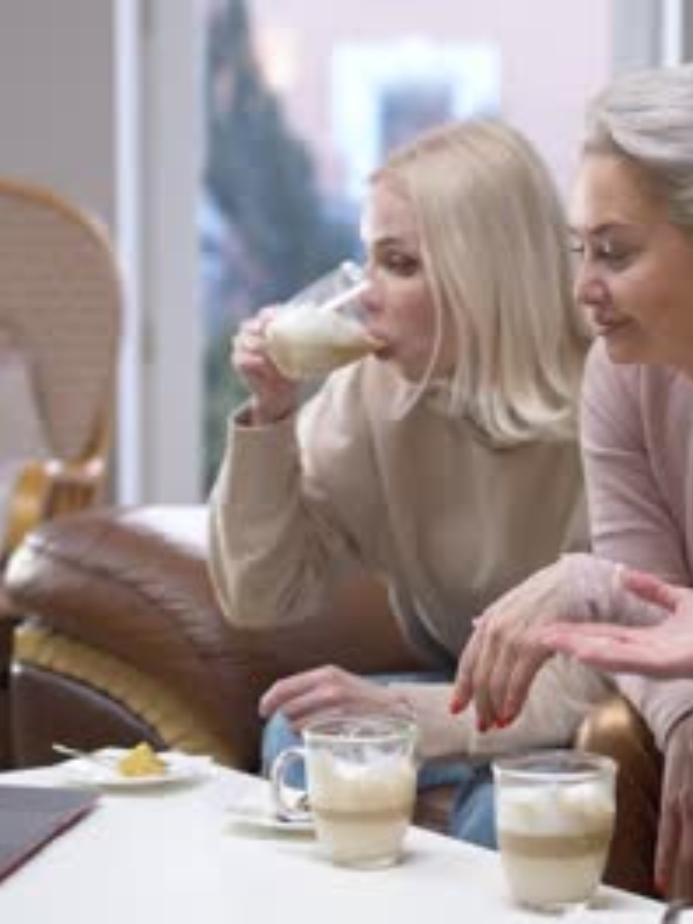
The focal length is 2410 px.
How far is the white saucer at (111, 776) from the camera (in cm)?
220.3
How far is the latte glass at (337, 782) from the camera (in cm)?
185.9
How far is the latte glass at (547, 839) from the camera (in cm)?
172.5
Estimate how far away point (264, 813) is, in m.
2.031
